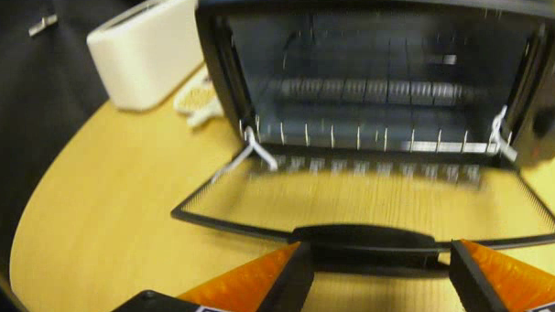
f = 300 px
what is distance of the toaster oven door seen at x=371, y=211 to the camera Approx. 10.4 inches
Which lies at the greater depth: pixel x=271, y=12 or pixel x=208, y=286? Pixel x=271, y=12
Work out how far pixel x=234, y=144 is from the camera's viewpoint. Approx. 14.8 inches
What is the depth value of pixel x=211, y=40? Approx. 8.8 inches
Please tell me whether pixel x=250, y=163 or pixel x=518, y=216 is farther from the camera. Pixel x=250, y=163
